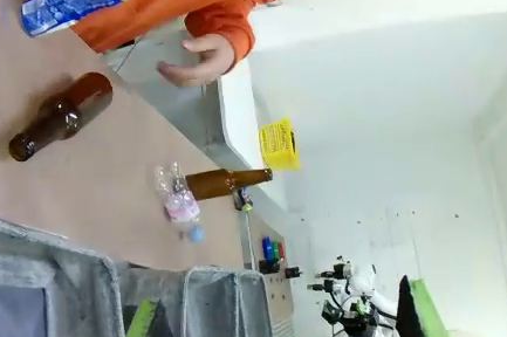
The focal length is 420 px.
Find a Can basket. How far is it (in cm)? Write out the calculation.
Position in the image: (276, 136)
Opposite edges: (273, 123), (283, 169)
Apparent size = √((283 − 273)² + (169 − 123)²) = 47 px
Physical size ≈ 28.9 cm
Distance from the camera = focal length × physical size ÷ apparent size = 420 × 28.9 ÷ 47 = 258.3 cm
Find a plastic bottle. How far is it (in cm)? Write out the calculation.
Position in the image: (183, 210)
Opposite edges: (162, 167), (198, 241)
Apparent size = √((198 − 162)² + (241 − 167)²) = 82 px
Physical size ≈ 15.7 cm
Distance from the camera = focal length × physical size ÷ apparent size = 420 × 15.7 ÷ 82 = 80.4 cm
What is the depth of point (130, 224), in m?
0.612
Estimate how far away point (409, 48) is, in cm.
232.6
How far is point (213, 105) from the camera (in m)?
1.410
